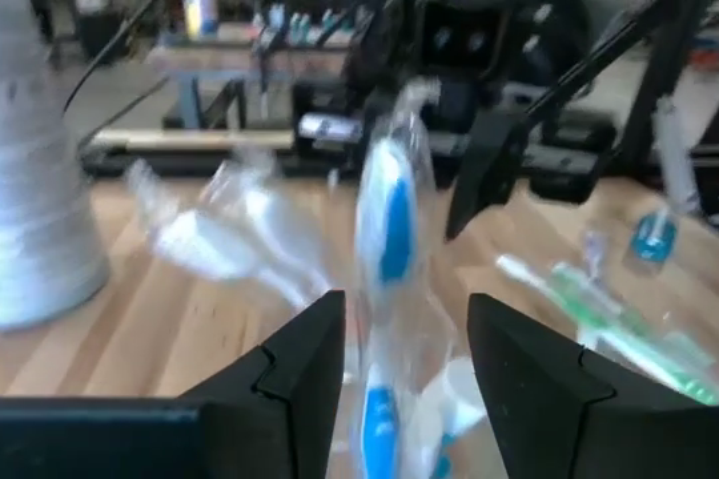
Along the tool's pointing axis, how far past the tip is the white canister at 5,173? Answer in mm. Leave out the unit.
158

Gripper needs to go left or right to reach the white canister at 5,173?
left

